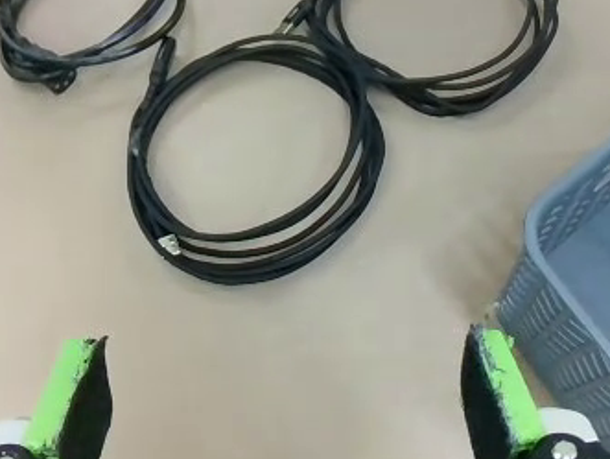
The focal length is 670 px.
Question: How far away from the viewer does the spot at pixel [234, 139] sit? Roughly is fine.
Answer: 44 cm or so.

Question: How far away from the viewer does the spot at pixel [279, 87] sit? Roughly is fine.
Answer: 45 cm or so.

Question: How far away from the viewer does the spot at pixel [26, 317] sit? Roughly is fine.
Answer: 41 cm or so.

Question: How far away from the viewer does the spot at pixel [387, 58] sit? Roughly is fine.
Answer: 45 cm or so.

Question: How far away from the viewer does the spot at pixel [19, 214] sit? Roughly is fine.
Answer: 43 cm or so.

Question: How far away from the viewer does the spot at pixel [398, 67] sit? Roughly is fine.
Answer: 45 cm or so.

